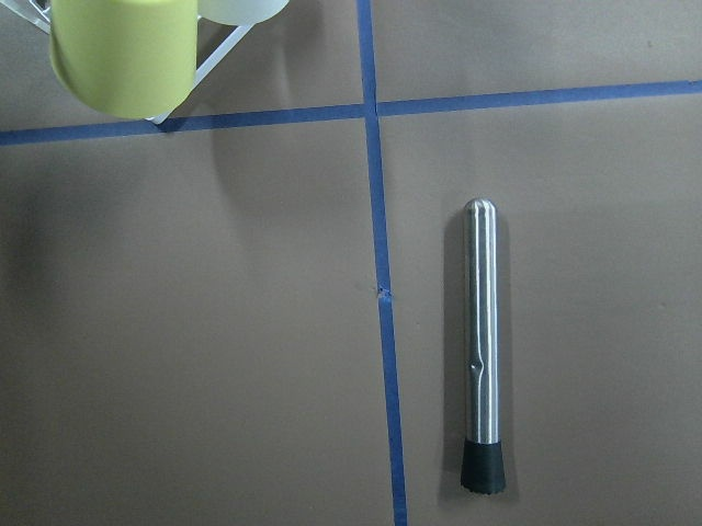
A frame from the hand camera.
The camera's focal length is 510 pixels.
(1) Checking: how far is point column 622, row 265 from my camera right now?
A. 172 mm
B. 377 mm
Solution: B
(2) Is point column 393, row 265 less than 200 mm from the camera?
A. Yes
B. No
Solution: B
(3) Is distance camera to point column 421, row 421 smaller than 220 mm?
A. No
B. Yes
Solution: A
